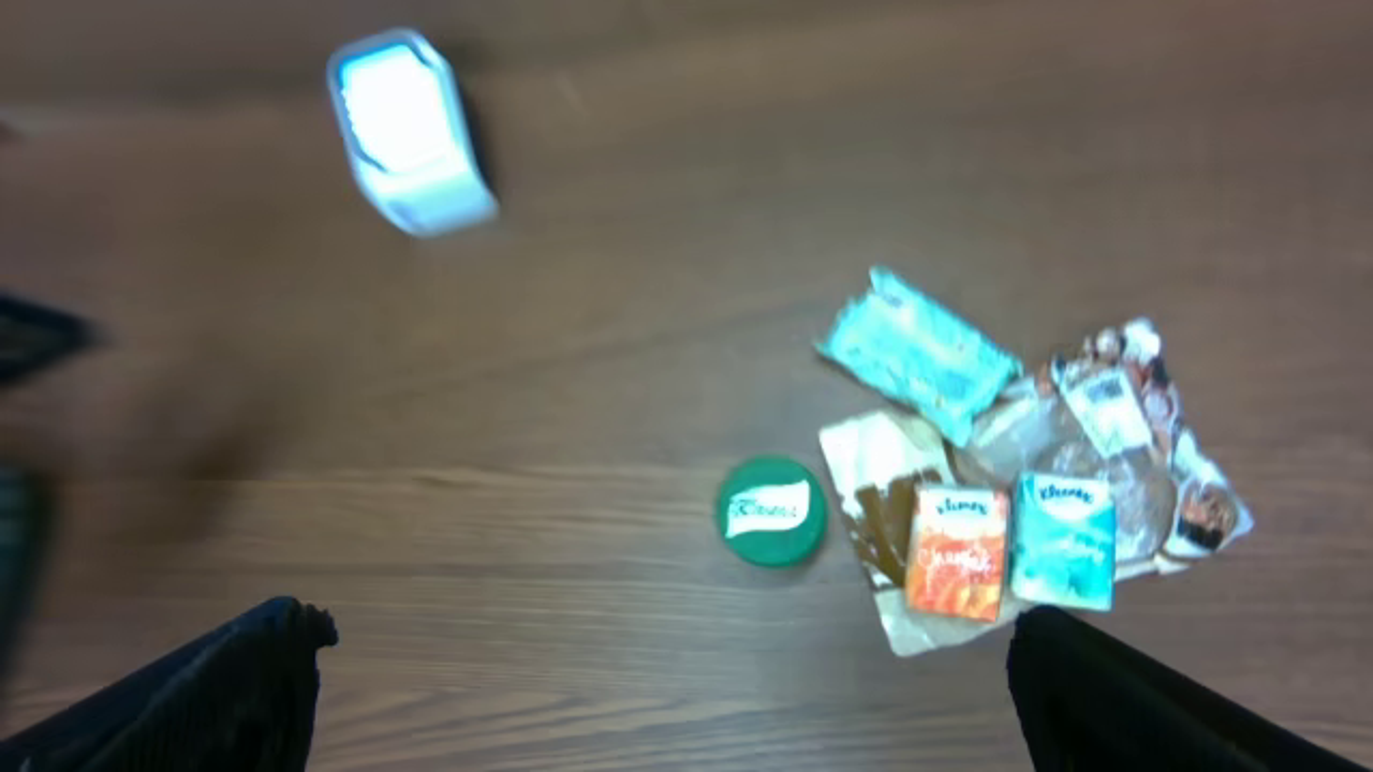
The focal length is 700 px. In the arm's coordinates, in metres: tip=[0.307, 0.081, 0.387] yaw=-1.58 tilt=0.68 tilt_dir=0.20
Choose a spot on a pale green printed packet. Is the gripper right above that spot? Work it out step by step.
Pale green printed packet: pixel (897, 342)
Going straight down, the gripper lands at: (774, 568)
Offset right in the image ≈ 0.086 m
Offset up in the image ≈ 0.150 m
Image right, in the arm's axes = (cos(yaw), sin(yaw)) = (cos(-1.58), sin(-1.58)) = (-0.009, -1.000)
Image up, in the arm's axes = (-sin(yaw), cos(yaw)) = (1.000, -0.009)
Move = offset right × image right + offset up × image up = 0.086 × (-0.009, -1.000) + 0.150 × (1.000, -0.009) = (0.149, -0.087) m
Target = tip + move = (0.307, 0.081) + (0.149, -0.087) = (0.456, -0.006) m
Length of the move = √(0.149² + (-0.087)²) = 0.173 m
Lined up (within 0.02 m)? 0.173 ≥ 0.02, so no
